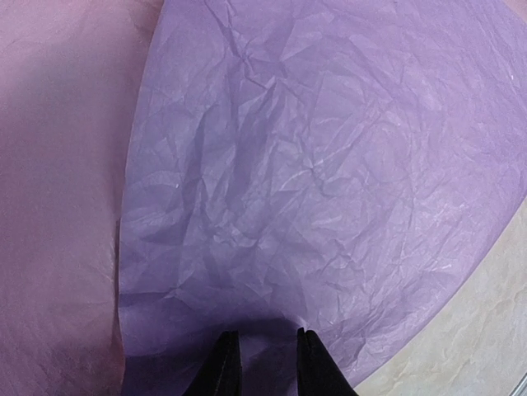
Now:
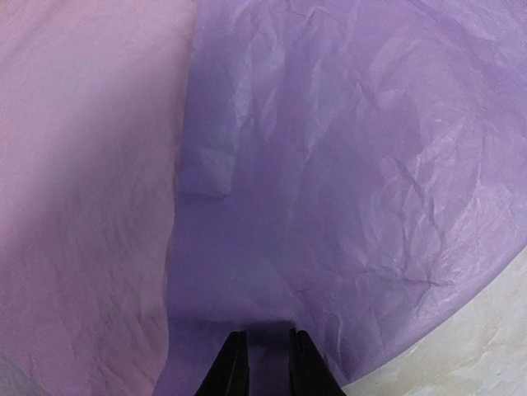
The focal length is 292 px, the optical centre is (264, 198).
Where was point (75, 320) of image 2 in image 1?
out of view
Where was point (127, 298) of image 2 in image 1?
[49, 353]
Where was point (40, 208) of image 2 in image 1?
out of view
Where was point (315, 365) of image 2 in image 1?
on the gripper
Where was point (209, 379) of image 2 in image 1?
on the gripper
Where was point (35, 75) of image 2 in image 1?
out of view
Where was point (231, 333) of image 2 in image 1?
on the gripper
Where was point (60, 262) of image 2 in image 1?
out of view
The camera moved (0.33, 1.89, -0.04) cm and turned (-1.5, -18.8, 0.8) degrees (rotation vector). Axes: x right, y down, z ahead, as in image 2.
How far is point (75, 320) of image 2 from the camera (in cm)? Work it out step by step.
In image 1: out of view, so can't triangulate
Depth by eye ≈ 11.1 cm
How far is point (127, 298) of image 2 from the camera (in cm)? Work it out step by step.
In image 1: (49, 353)
Lens distortion: too large to triangulate
Depth by eye ≈ 10.6 cm
